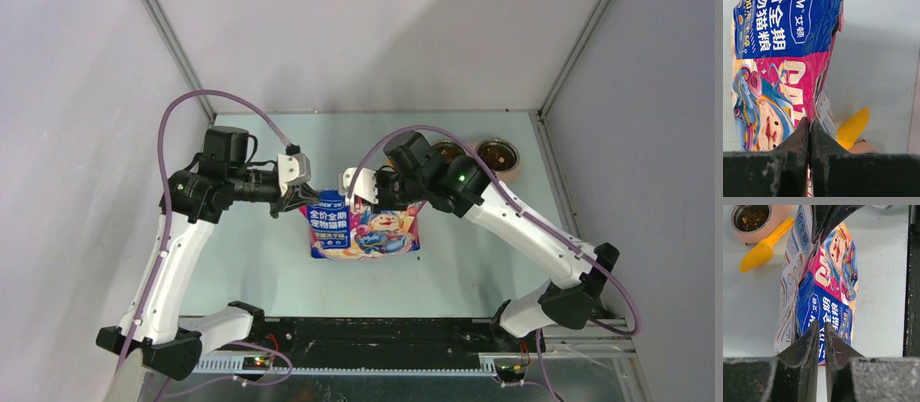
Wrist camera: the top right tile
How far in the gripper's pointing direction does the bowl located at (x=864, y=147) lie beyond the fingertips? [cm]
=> Roughly 13.0 cm.
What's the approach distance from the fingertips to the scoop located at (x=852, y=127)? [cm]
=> Roughly 15.3 cm.
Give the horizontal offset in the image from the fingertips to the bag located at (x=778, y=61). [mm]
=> Left 28 mm.
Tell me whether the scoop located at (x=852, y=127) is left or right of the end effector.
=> Right.
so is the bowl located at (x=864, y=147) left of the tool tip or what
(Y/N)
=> N.
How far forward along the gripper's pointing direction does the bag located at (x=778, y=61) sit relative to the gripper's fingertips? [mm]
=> Roughly 48 mm.
